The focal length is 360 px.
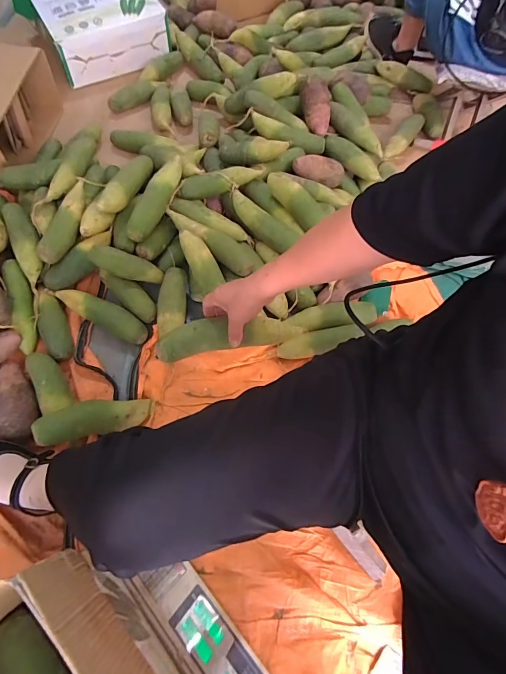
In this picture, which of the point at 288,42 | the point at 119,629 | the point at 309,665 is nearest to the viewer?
the point at 119,629

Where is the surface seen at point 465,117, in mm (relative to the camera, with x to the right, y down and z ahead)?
(692, -728, 1217)

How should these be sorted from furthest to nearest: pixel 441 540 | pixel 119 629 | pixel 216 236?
pixel 216 236 > pixel 119 629 > pixel 441 540

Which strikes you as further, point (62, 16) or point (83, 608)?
point (62, 16)

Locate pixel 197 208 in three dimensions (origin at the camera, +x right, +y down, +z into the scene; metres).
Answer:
(-0.134, -0.306, 0.830)

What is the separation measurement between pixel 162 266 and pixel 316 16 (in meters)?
1.209

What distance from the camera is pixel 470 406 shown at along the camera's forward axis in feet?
0.845

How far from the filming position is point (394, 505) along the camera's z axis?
0.343m

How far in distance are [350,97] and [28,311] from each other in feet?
3.451

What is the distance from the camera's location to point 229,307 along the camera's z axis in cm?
52.8

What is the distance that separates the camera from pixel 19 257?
2.332 feet

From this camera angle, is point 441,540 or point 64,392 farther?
point 64,392

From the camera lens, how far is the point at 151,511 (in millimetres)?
285

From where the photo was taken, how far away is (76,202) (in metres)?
0.743

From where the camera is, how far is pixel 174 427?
1.109 feet

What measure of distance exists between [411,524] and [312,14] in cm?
168.8

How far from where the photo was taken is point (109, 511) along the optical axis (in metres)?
0.280

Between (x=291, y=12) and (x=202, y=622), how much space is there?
6.087 ft

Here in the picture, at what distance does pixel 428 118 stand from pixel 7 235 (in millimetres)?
1248

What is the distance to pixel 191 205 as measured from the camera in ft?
2.713

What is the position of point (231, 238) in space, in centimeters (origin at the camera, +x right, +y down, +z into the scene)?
(-5.4, -23.2, 82.6)

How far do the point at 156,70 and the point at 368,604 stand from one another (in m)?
1.471

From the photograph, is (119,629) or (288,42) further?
(288,42)
